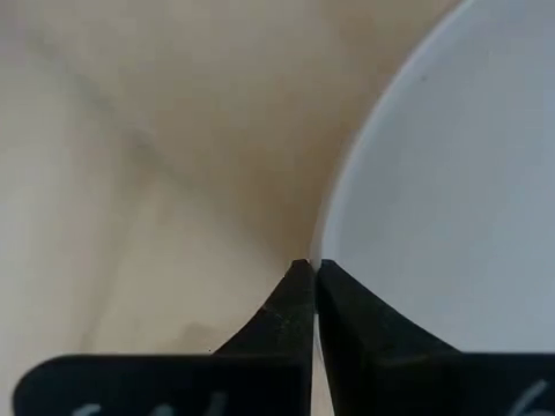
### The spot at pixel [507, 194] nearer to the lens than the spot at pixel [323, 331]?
no

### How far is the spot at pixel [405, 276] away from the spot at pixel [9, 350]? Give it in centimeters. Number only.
19.7

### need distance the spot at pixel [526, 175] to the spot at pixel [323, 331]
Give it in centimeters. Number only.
10.0

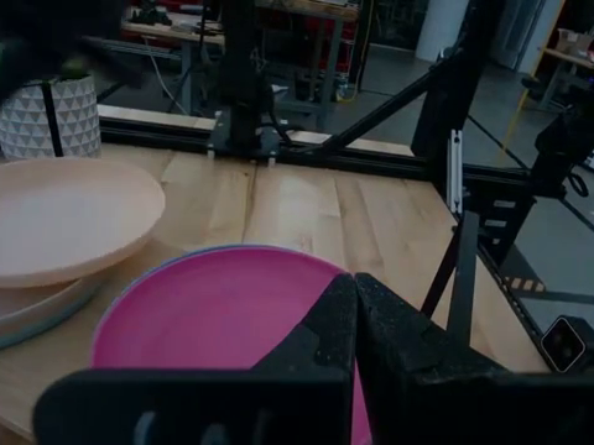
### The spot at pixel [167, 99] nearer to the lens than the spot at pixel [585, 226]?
no

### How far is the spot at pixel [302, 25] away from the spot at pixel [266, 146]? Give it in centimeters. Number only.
321.1

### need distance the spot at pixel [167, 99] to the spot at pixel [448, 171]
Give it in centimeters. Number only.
322.4

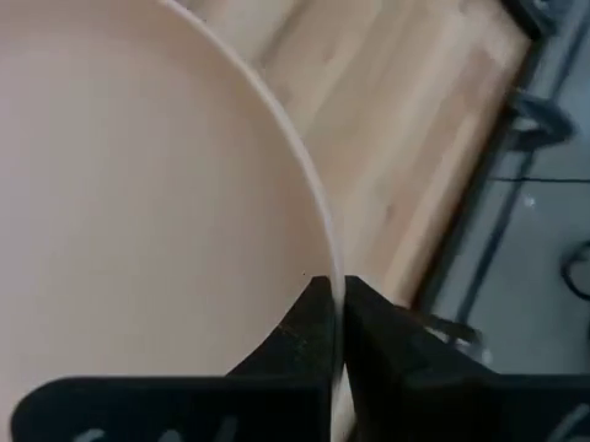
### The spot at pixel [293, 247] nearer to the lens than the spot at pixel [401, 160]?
yes

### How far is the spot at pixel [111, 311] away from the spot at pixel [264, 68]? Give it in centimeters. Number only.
23.8

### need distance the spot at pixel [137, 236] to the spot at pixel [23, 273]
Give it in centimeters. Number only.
4.4

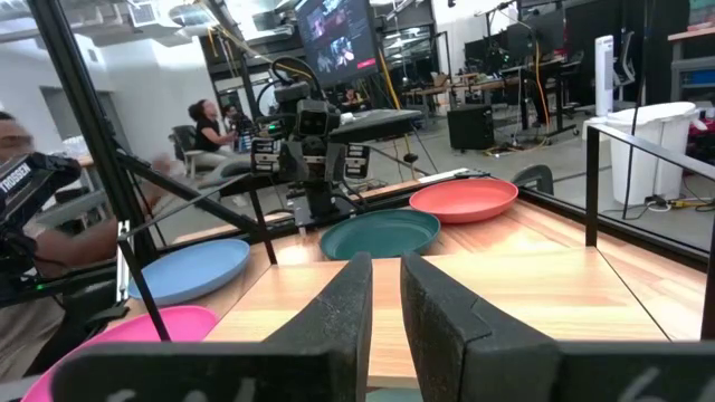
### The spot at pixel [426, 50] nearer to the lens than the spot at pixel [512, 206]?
no

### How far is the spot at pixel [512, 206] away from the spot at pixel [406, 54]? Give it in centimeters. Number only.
436.4

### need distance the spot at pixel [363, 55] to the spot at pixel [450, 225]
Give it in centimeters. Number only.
73.7

